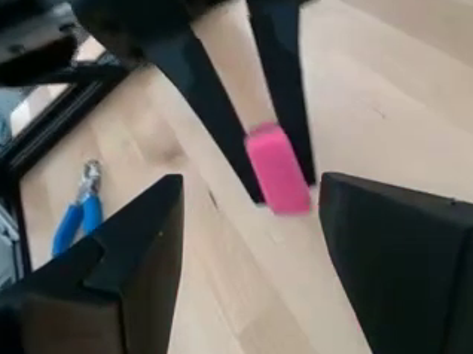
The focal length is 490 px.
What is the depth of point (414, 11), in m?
0.453
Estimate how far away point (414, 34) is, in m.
0.437
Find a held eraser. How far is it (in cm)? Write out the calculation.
Position in the image: (280, 170)
Opposite edges: (259, 126), (294, 213)
Span in the image = √((294 − 259)² + (213 − 126)²) = 94 px
Actual span ≈ 2.8 cm
Depth = focal length × actual span / span in the image = 490 × 2.8 / 94 = 14.6 cm
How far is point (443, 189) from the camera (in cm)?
34.3
